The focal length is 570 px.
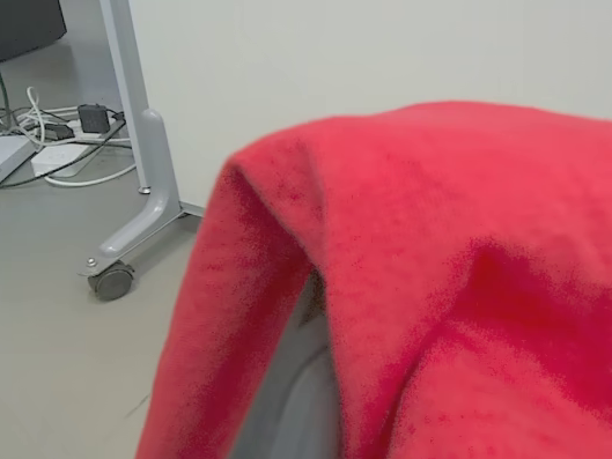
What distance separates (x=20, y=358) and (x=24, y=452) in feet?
0.536

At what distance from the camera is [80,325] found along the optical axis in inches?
34.49

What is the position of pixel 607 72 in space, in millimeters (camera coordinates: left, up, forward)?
(-311, 164, 547)

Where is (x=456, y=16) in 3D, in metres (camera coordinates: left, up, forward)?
(-0.164, 0.234, 0.599)

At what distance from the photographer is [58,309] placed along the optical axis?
0.910 meters

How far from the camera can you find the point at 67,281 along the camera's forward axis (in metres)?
0.966

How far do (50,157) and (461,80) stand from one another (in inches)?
39.02

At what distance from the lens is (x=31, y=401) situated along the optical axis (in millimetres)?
768

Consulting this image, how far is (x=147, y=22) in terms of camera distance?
82.6cm

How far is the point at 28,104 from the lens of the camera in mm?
1626

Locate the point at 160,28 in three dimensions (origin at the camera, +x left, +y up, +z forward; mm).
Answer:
(205, 286, 821)

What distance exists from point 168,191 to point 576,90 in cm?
66.6

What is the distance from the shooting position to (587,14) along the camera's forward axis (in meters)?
0.530

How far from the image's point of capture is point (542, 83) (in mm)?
589

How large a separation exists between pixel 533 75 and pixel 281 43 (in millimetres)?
321

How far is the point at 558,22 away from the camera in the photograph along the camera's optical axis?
1.796 ft

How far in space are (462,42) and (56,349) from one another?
68.2 centimetres
